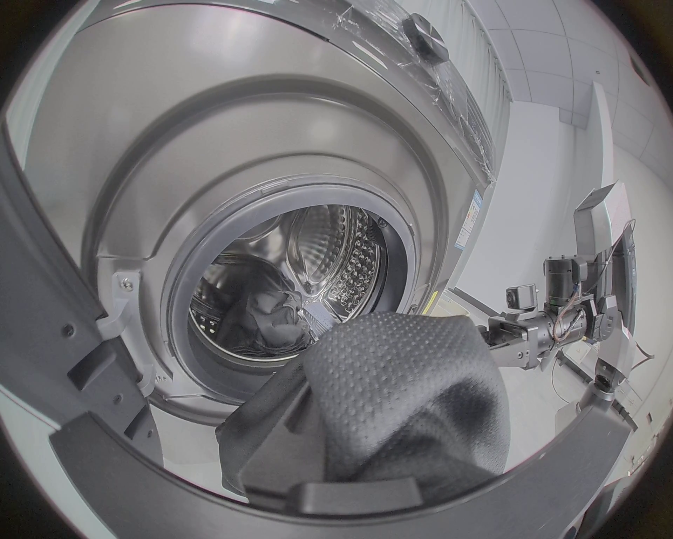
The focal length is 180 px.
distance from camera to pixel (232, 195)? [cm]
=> 10.5 centimeters
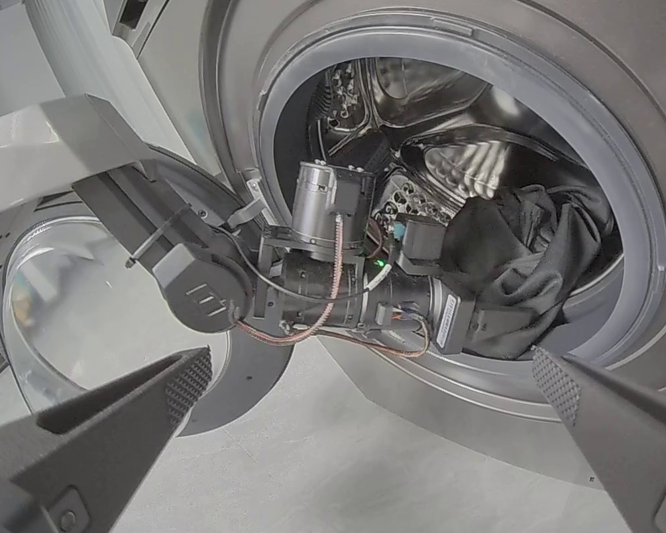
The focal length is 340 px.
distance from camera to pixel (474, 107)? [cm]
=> 41.3 centimeters
